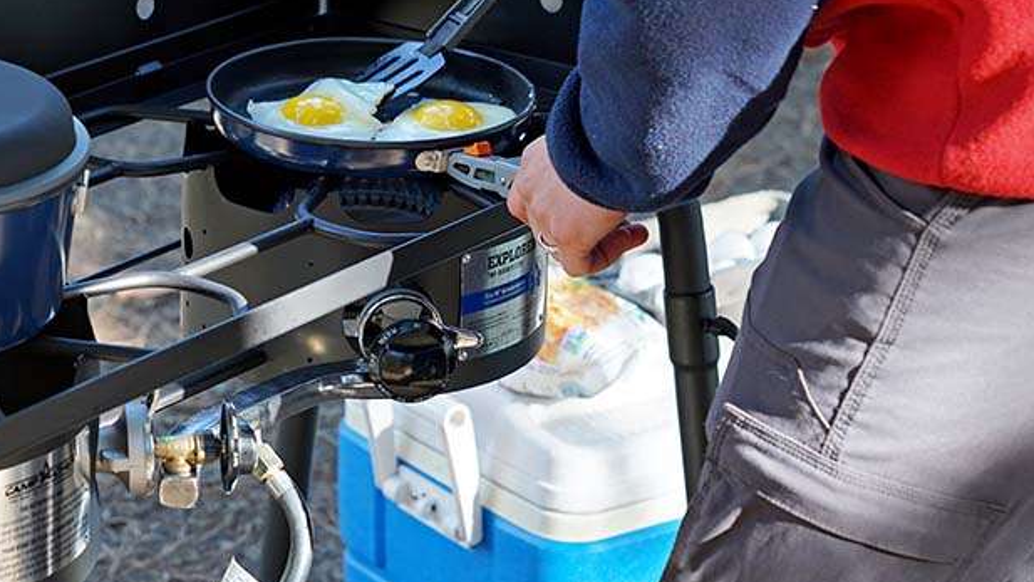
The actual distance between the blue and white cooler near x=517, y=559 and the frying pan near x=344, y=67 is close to 0.48 m.
